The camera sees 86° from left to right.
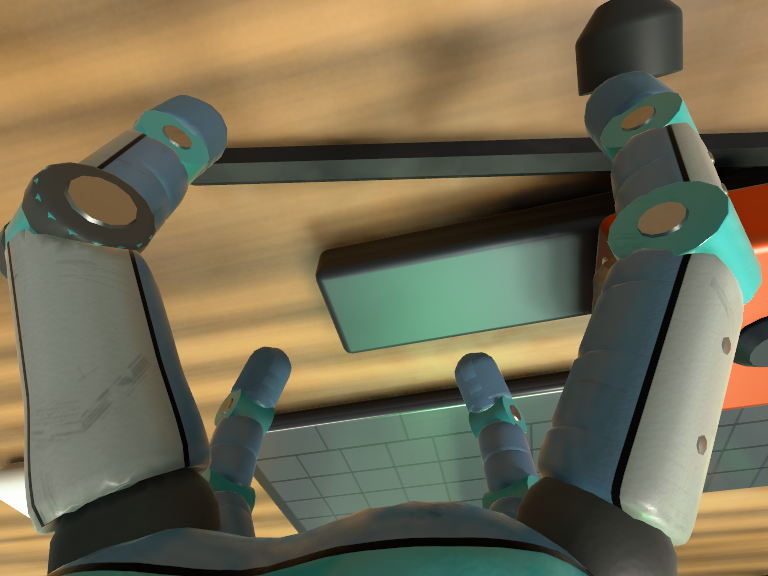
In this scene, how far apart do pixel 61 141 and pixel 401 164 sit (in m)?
0.145

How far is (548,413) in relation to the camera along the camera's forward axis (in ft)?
0.863

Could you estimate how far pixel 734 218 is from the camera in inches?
2.05

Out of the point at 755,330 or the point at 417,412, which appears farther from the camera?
the point at 417,412

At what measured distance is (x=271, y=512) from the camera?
1.220 feet

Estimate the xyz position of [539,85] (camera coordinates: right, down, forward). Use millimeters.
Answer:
(61, -80, 162)

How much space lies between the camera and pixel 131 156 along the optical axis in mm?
67

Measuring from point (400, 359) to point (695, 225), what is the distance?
210mm

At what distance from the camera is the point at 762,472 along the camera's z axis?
0.305 m

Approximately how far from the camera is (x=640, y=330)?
4.9 centimetres

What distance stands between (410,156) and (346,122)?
0.030 metres

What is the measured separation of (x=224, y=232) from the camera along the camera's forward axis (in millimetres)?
201

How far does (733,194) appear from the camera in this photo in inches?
5.38

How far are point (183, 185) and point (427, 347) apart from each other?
19.0 cm

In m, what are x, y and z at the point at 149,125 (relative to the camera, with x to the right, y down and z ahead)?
(-0.043, -0.030, 0.075)

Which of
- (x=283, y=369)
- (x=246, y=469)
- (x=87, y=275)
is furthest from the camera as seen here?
(x=283, y=369)

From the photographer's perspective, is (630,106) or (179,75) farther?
(179,75)

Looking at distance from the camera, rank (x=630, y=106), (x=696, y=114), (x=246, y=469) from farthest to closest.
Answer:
(x=696, y=114) > (x=246, y=469) > (x=630, y=106)

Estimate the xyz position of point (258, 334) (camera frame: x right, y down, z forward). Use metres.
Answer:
(-0.073, 0.027, 0.241)

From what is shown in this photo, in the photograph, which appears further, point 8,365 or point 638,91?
point 8,365

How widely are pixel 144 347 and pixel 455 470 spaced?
0.971 feet

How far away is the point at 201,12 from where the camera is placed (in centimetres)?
14.8

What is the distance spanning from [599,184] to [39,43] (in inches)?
9.14
